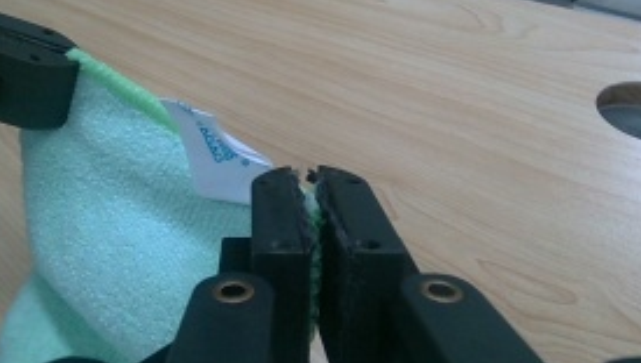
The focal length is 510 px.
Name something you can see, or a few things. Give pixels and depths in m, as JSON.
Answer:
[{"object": "white label", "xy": [208, 150], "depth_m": 0.106}]

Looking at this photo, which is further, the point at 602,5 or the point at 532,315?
the point at 602,5

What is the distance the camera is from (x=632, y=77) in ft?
0.966

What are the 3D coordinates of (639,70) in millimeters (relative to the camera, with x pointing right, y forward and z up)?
(174, 299, 61)

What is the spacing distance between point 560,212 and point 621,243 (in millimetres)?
24

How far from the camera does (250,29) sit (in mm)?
346

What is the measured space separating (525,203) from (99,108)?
7.26 inches

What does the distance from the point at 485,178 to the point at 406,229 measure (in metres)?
0.049

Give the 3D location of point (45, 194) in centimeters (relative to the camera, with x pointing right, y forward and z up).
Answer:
(-7.6, 13.3, -0.4)

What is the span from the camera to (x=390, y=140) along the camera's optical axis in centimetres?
26.4

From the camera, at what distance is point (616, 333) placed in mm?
192

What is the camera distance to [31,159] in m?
0.136

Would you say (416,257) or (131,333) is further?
(416,257)

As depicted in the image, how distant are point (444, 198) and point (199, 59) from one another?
0.595 ft

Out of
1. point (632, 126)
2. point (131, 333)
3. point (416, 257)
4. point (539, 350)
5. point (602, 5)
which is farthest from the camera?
point (602, 5)

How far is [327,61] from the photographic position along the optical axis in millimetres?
316

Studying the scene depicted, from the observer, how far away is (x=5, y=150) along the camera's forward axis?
0.267 metres

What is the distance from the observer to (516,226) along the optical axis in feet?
0.739
